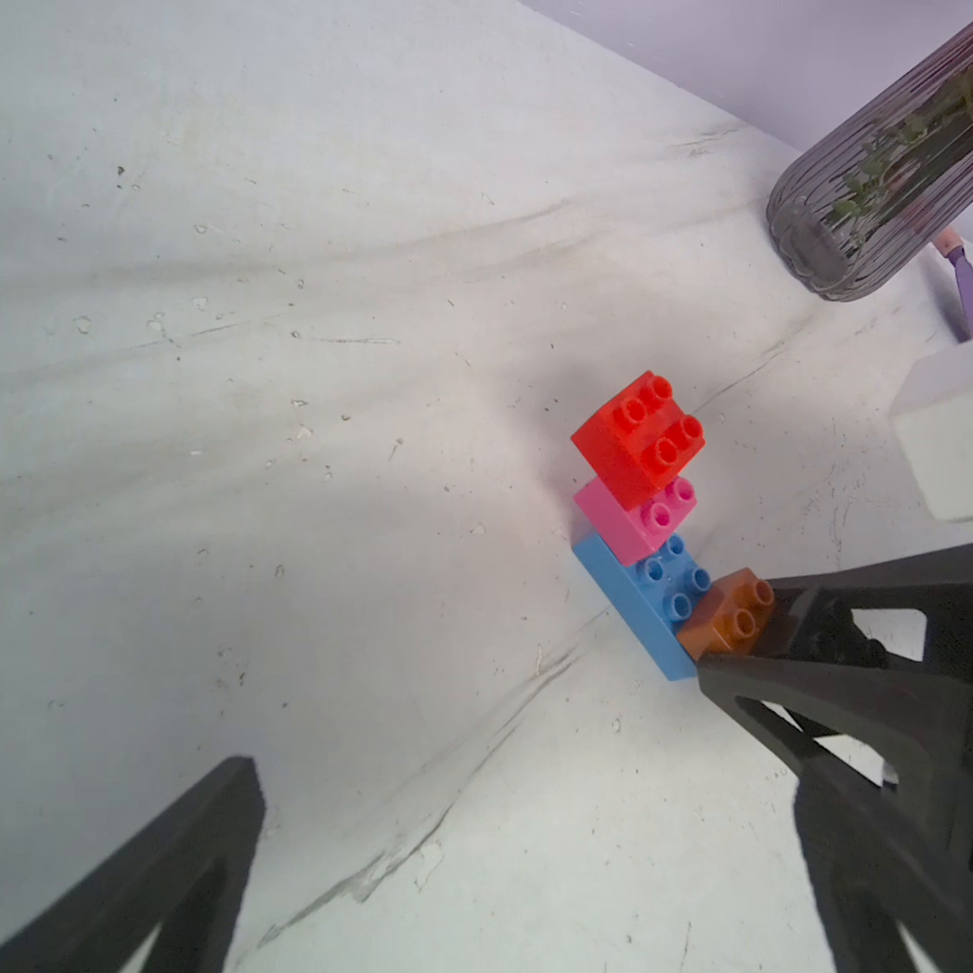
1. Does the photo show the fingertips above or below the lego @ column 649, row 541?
Below.
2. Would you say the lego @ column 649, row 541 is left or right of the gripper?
Right.
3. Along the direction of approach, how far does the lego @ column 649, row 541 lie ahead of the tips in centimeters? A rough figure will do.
10 centimeters.
